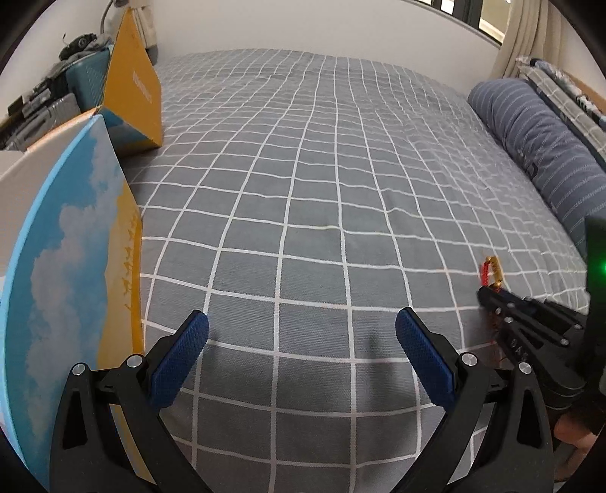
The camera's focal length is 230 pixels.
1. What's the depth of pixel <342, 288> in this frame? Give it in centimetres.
about 16.7 centimetres
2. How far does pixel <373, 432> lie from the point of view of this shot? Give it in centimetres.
about 10.9 centimetres
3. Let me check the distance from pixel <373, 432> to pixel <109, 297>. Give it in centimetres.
about 18.4 centimetres
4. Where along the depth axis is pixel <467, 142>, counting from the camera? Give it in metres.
about 0.458 metres
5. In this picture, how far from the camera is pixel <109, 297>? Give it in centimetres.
about 10.3 centimetres
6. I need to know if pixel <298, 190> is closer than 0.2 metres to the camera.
no
